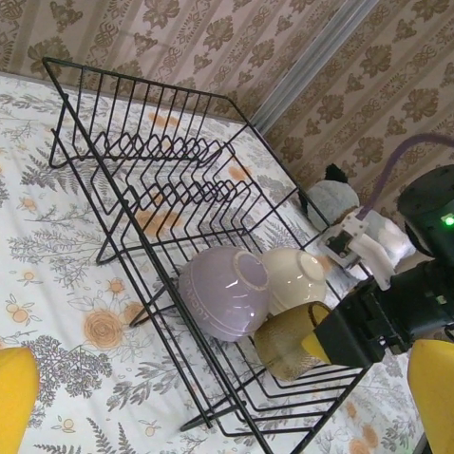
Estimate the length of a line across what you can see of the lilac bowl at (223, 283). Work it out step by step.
Actual size ≈ 10.4 cm
Edge pixels: (207, 250), (249, 334)
Apparent size = sqrt((249 - 207)^2 + (334 - 250)^2) = 94 px
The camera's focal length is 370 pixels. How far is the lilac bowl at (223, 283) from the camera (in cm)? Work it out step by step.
Distance from the camera = focal length * actual size / apparent size = 370 * 10.4 / 94 = 40.9 cm
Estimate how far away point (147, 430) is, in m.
0.332
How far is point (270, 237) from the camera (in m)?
0.659
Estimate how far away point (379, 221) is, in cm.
71.0
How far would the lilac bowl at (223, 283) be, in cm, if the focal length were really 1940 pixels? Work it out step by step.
Distance from the camera = focal length * actual size / apparent size = 1940 * 10.4 / 94 = 214.6 cm
